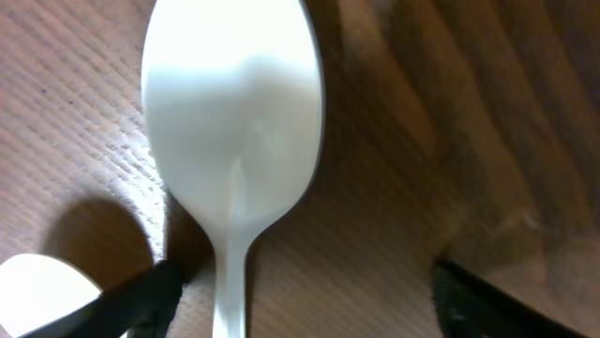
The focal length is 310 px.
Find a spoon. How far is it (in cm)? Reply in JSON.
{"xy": [232, 87], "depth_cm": 7.0}
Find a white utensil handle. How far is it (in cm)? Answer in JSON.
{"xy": [228, 320], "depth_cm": 10.4}
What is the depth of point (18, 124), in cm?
7.6
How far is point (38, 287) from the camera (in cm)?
9.8
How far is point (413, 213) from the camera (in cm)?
8.8
